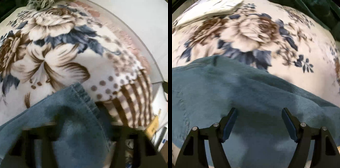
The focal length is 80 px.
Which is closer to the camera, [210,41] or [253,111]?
[253,111]

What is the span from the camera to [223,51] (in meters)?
0.182

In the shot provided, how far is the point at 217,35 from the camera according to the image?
19.3 cm

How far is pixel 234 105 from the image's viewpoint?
0.418 feet

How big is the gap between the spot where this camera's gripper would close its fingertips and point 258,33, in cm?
21.1

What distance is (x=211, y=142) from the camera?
0.045 m

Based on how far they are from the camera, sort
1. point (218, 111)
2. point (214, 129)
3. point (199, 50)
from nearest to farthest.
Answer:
1. point (214, 129)
2. point (218, 111)
3. point (199, 50)

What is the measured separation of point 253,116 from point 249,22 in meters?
0.290

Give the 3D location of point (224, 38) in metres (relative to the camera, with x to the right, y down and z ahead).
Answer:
(-0.094, -0.134, 0.193)

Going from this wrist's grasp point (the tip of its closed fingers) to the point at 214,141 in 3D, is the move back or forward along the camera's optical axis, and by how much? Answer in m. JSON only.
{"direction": "back", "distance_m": 0.083}

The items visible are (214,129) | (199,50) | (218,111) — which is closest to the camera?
(214,129)

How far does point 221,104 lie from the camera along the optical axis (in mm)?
125

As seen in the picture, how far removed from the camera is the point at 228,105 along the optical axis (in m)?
0.126

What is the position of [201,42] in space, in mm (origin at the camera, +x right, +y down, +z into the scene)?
(-176, -133, 181)

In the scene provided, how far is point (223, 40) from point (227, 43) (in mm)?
23

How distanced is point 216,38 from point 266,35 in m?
0.153

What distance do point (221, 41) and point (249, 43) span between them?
84mm

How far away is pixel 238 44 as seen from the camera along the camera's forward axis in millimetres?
193

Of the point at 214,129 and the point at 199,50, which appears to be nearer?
the point at 214,129

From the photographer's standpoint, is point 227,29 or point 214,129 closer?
point 214,129

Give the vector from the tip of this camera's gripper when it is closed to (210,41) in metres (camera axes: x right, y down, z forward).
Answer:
(-0.143, -0.164, 0.055)

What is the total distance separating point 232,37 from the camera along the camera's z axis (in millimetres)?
197

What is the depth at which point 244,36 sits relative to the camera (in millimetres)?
202

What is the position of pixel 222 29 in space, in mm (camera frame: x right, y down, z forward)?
(-116, -184, 201)

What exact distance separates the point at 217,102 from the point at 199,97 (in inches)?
1.77

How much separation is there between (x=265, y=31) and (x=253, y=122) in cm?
25.6
